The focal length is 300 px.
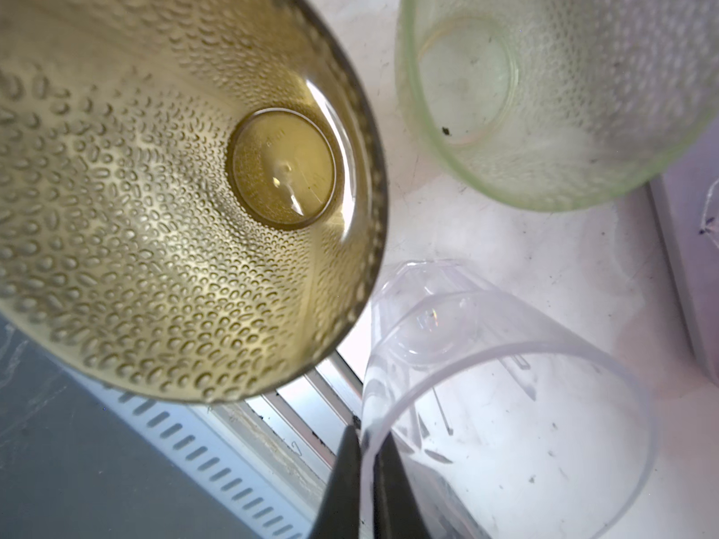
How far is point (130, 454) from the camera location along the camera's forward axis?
0.197m

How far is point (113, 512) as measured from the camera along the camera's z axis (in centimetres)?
21.4

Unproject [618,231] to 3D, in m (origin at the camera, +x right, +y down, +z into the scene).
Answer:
(0.135, -0.018, 0.153)

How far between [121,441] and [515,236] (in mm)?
261

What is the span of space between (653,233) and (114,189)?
23.0 centimetres

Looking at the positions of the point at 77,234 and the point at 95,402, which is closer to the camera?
the point at 77,234

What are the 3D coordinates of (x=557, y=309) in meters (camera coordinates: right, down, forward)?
(0.112, 0.021, 0.168)

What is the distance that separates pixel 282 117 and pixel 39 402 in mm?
212

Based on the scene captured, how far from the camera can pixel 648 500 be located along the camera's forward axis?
8.76 inches

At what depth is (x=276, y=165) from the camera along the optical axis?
139mm

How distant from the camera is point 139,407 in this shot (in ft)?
0.608

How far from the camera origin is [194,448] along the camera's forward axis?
19.7 centimetres

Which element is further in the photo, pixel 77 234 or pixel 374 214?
pixel 77 234

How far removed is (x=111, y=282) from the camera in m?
0.076

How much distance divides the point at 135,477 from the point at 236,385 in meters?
0.211

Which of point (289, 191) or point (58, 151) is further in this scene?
point (289, 191)

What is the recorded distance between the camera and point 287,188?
0.143 m
